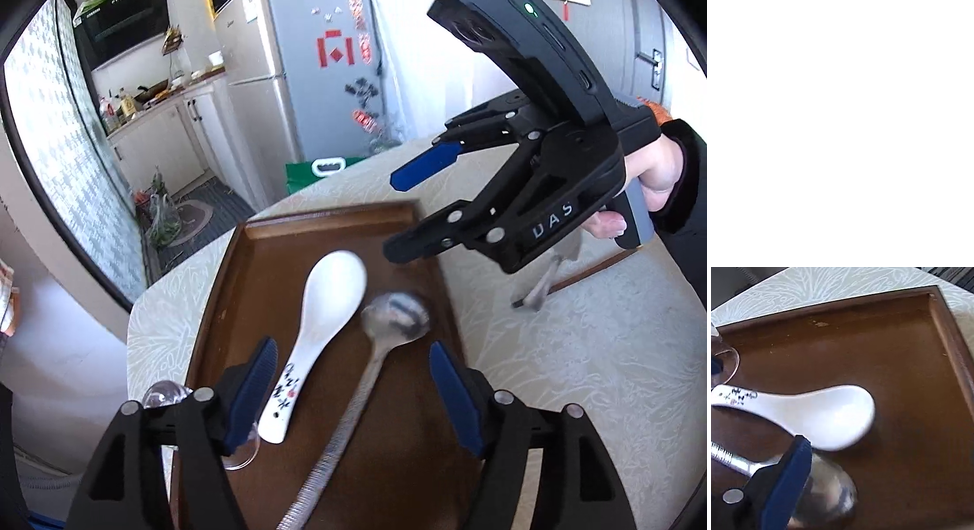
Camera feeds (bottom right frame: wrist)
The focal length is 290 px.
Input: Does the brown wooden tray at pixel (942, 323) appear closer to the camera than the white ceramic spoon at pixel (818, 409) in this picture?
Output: Nope
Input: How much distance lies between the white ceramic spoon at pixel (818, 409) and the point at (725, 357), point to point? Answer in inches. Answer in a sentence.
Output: Measured point to point, the white ceramic spoon at pixel (818, 409) and the point at (725, 357) are 3.9 inches apart.
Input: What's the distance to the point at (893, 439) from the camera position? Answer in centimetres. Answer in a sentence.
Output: The camera is separated from the point at (893, 439) by 17.3 centimetres.
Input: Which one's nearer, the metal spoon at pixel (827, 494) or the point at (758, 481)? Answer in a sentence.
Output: Of the metal spoon at pixel (827, 494) and the point at (758, 481), the shallower in depth is the point at (758, 481).
